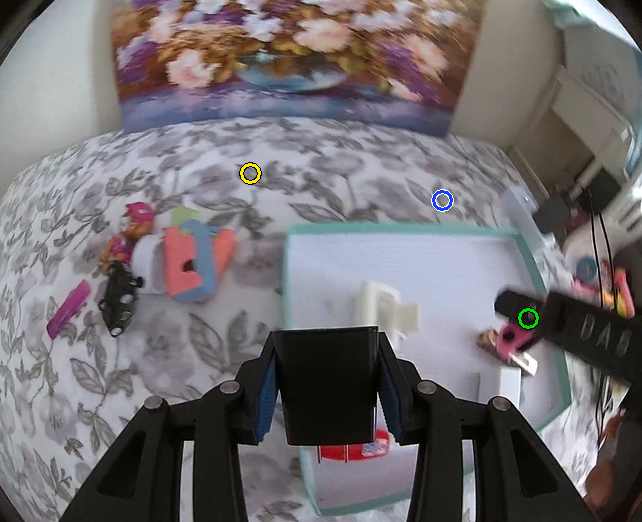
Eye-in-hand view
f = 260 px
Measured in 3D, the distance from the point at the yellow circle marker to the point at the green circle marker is 304 millimeters.
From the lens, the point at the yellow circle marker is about 292 millimeters away.
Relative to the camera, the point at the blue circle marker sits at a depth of 310 millimeters.
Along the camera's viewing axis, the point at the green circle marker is 99 millimeters out.
